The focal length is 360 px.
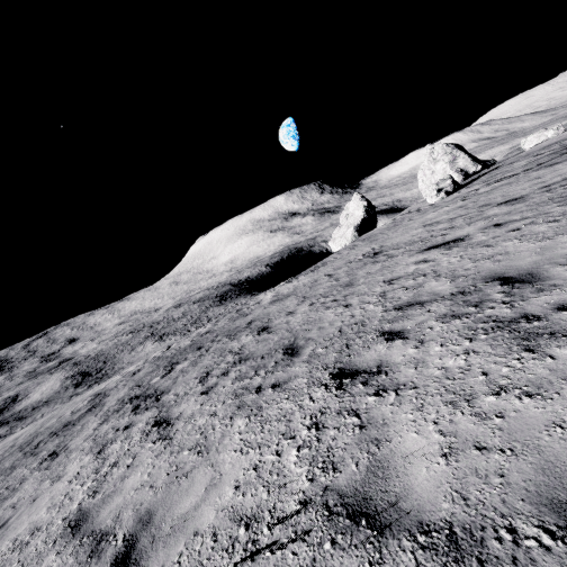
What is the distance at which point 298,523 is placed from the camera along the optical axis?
3.07 meters

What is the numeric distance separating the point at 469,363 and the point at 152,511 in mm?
3965

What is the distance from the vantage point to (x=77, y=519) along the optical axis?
5164mm

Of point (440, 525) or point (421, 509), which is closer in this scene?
point (440, 525)

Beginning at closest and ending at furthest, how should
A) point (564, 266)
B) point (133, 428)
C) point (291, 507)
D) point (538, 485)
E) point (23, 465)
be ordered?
1. point (538, 485)
2. point (291, 507)
3. point (564, 266)
4. point (133, 428)
5. point (23, 465)

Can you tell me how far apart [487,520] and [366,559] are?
85 cm

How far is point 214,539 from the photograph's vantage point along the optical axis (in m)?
3.43

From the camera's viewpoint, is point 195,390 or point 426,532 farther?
point 195,390

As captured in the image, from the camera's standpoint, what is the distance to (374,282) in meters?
9.17

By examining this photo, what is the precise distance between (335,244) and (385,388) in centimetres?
3973

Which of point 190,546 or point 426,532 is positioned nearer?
point 426,532

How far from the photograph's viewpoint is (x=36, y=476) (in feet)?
26.9

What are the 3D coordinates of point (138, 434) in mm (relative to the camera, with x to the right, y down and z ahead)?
(-2718, 2868, 7156)

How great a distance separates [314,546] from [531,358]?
256cm

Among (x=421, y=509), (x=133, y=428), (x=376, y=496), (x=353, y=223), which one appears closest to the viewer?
(x=421, y=509)

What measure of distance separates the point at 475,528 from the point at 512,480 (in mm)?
421

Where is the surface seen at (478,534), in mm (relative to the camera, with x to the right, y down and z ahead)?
(1216, 1557, 2216)

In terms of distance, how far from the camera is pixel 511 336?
381 cm

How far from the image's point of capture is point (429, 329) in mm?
5016

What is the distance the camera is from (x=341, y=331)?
687 cm

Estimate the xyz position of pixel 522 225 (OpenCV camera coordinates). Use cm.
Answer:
(504, -122, 722)

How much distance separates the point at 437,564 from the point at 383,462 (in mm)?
979

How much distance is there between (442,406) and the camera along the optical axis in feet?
11.2
